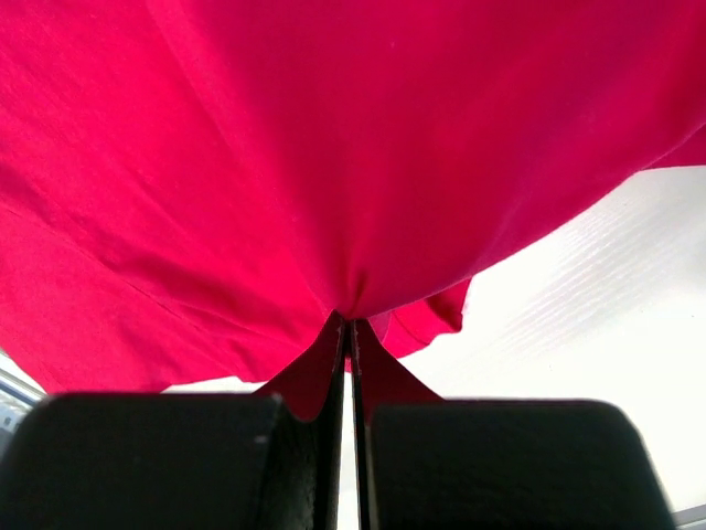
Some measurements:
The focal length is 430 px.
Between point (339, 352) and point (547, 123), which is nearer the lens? point (339, 352)
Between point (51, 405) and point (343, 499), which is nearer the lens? point (51, 405)
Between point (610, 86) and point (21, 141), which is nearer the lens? point (610, 86)
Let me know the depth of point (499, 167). 17.1 cm
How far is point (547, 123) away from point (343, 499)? 15.1 cm
